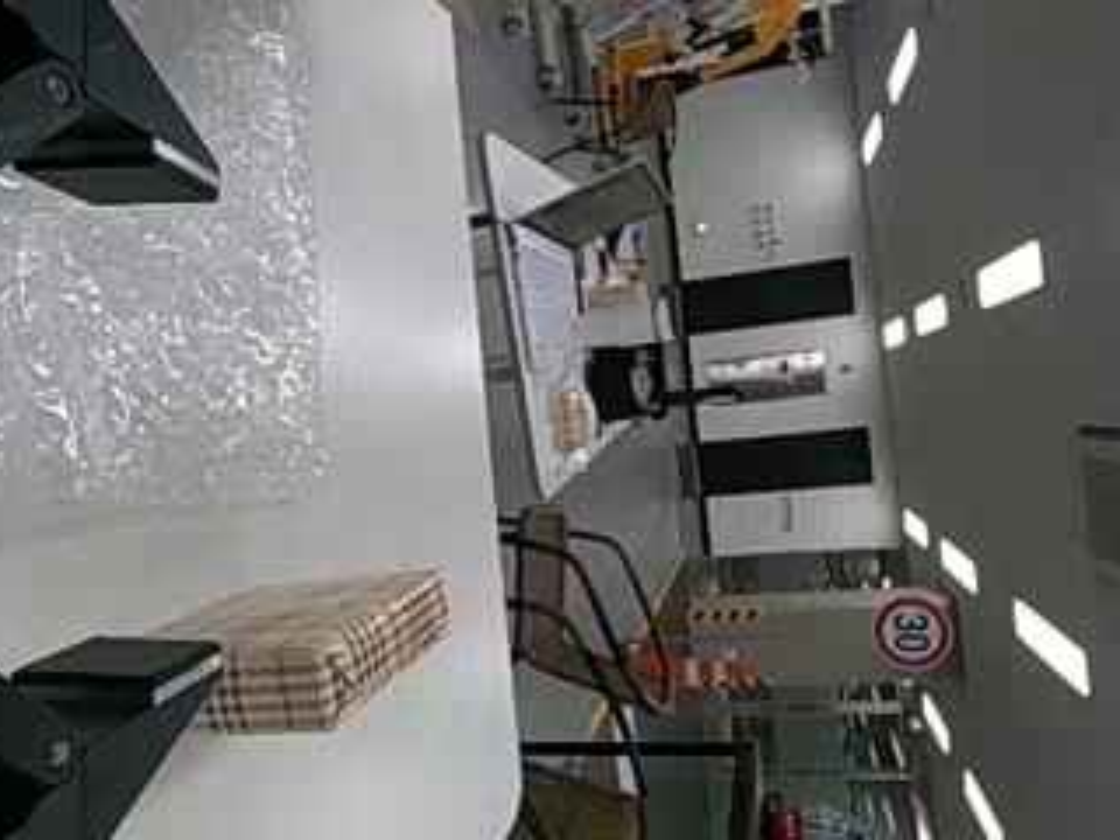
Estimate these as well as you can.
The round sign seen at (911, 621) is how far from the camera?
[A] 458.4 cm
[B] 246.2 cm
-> [A]
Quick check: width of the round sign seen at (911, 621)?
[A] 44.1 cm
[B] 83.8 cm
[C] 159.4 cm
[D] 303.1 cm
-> [A]
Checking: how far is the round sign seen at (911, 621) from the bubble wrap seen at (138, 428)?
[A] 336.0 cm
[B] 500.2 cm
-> [B]
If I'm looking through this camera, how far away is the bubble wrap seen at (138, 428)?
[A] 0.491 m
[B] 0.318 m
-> [B]
